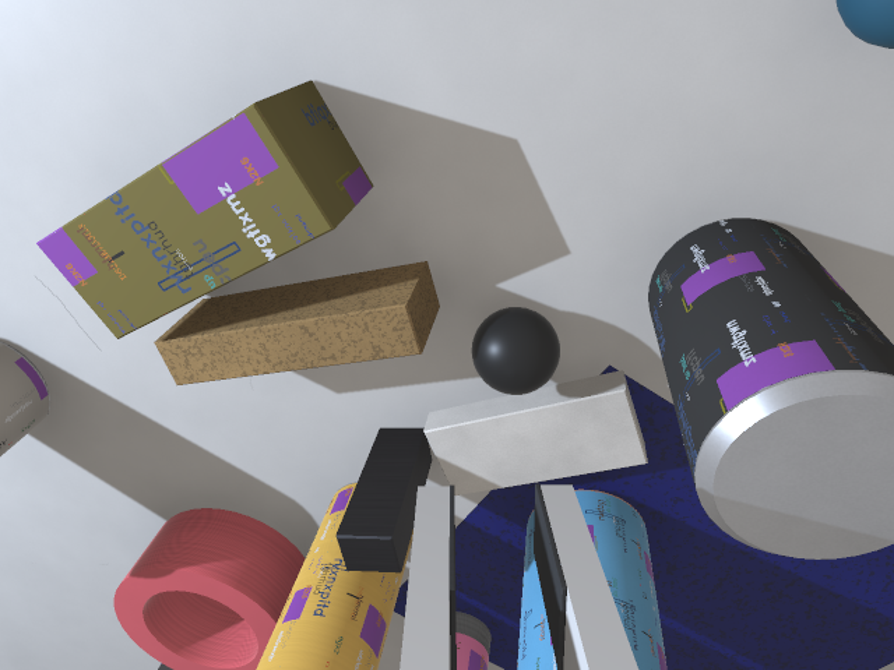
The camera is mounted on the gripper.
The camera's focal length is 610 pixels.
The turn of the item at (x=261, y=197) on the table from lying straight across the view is 29 degrees.
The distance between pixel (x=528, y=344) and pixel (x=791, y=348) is 110 mm.
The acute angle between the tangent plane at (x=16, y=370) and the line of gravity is 0 degrees.
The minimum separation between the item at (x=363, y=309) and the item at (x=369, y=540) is 68 mm.
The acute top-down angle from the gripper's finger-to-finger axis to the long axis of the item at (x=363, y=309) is 13 degrees.
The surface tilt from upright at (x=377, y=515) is 0 degrees.
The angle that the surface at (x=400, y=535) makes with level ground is 90 degrees.
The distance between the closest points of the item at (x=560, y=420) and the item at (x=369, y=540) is 6 mm.
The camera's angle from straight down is 31 degrees.
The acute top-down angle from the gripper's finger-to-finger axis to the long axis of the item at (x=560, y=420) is 20 degrees.
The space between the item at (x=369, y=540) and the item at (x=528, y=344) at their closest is 60 mm.
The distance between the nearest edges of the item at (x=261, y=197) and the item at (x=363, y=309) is 10 mm.
